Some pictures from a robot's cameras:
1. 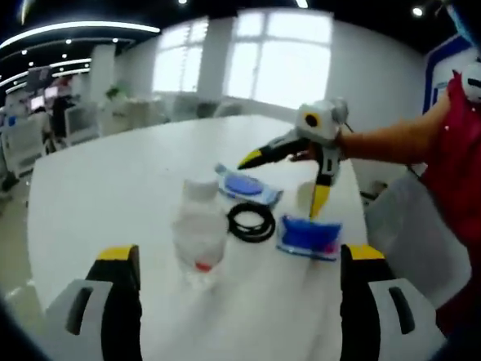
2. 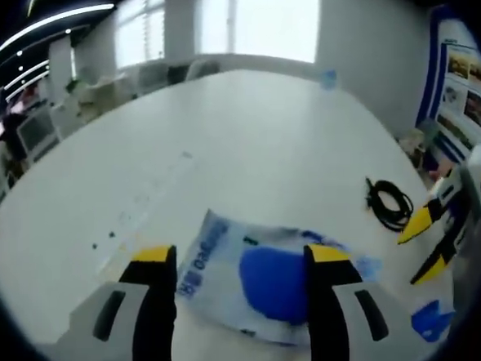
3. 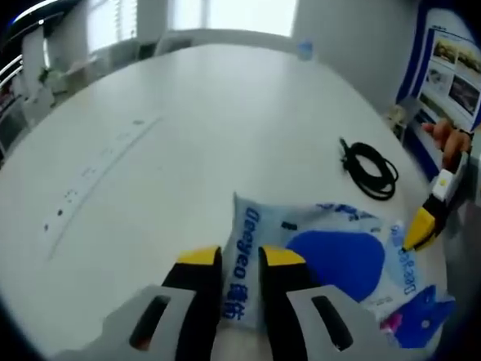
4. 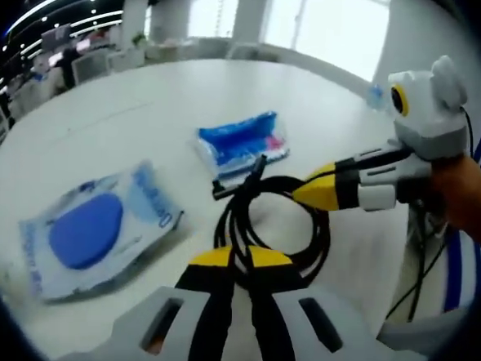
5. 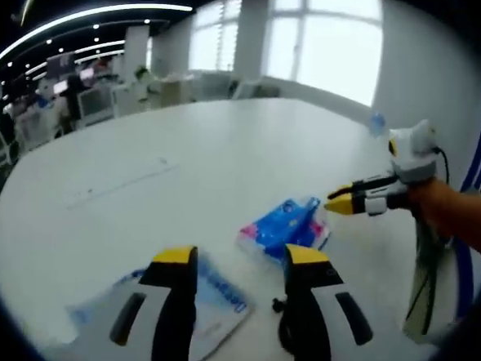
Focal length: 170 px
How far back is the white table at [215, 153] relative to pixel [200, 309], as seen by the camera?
approx. 11.8 in
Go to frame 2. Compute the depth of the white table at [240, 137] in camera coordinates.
approx. 14.8 in
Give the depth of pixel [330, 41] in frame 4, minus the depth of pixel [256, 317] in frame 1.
47.8 in
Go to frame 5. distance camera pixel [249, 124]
approx. 26.8 in
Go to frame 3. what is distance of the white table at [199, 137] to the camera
approx. 9.2 in
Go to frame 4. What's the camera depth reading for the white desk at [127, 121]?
approx. 10.7 in
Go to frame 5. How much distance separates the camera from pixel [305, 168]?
approx. 17.2 in
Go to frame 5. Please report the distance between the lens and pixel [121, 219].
approx. 9.3 in
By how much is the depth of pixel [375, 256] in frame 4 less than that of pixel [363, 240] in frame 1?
7.0 in
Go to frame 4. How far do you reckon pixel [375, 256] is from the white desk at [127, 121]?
approx. 18.3 in
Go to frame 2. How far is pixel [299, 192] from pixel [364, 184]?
approx. 6.1 in
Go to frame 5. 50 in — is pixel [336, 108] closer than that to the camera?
no
